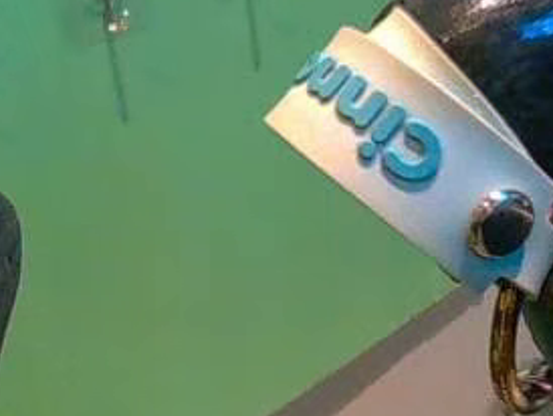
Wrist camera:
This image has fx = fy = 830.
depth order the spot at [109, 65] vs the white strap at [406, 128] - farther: The spot at [109, 65]
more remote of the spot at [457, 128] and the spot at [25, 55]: The spot at [25, 55]
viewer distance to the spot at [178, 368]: 0.486 m
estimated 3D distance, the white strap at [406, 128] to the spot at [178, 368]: 0.416 m
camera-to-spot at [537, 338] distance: 0.101 m
